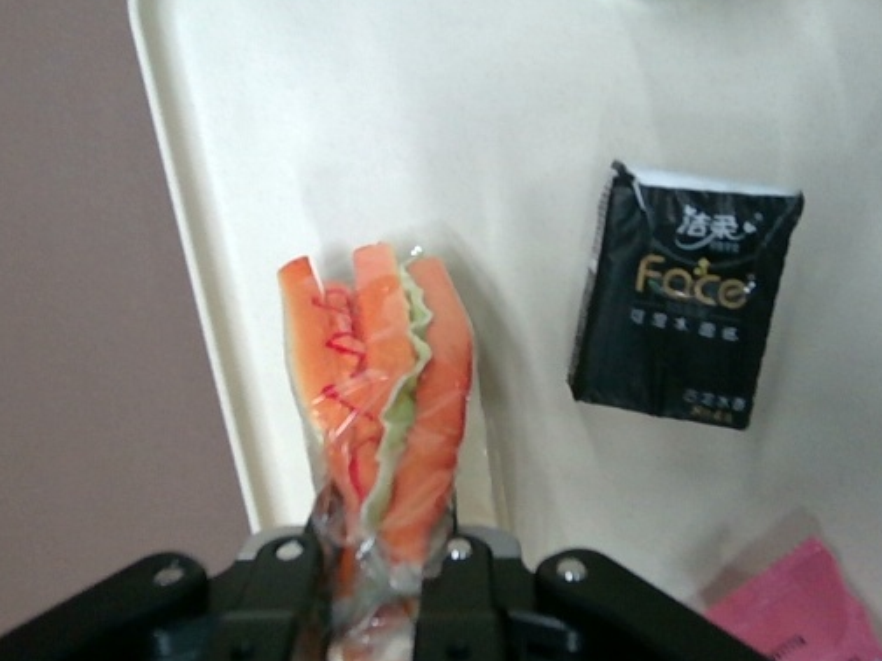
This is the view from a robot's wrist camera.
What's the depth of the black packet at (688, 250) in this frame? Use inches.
Approx. 7.4 in
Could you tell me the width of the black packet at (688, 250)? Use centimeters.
Approx. 5.1 cm
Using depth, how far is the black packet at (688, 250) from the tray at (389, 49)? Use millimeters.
Approx. 111 mm
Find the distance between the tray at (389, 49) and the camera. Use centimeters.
Approx. 21.7 cm
